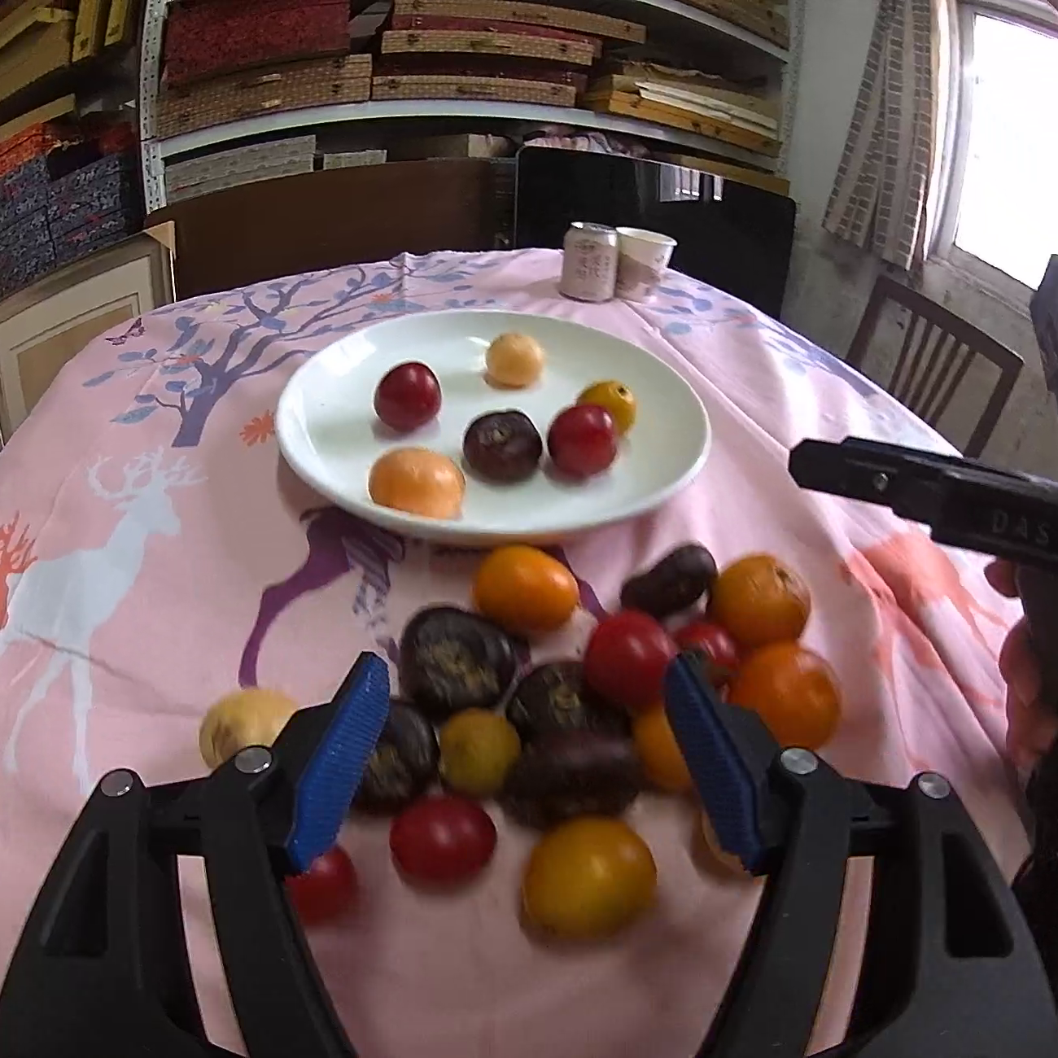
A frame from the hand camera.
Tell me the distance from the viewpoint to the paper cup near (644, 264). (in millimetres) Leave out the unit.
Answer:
515
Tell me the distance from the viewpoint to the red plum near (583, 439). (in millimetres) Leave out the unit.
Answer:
252
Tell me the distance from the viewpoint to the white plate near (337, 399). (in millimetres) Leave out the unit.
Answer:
301
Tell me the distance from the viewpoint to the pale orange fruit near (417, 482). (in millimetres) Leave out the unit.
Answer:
211
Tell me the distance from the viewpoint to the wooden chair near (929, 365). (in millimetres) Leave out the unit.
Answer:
686
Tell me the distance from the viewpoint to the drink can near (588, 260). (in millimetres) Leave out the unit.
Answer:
502
